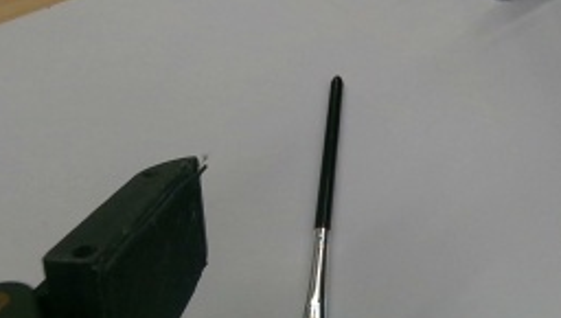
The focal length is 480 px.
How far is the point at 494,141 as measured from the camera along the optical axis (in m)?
0.234

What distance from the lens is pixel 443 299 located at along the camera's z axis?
0.187 meters

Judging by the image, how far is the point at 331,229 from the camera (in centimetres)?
21.5

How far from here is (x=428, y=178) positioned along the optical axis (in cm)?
22.5

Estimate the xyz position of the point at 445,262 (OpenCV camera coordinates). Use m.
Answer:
(0.071, 0.044, 0.197)

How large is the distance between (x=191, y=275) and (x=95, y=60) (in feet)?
0.837

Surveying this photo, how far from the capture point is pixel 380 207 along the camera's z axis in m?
0.219

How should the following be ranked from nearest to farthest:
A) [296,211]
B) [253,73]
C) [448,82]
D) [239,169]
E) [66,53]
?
[296,211], [239,169], [448,82], [253,73], [66,53]

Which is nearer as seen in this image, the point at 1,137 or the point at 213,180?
the point at 213,180

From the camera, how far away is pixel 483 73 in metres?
0.266

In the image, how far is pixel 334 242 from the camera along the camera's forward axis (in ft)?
0.692

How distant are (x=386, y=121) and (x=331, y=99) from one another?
32 mm

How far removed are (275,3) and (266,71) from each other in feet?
0.234

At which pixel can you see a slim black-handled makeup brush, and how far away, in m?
[321, 211], 0.216 m

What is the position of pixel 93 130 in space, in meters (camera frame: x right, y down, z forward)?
(-0.101, -0.016, 0.274)

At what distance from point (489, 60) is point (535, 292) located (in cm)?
14.7

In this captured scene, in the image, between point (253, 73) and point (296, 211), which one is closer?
point (296, 211)

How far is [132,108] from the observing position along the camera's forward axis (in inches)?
11.09
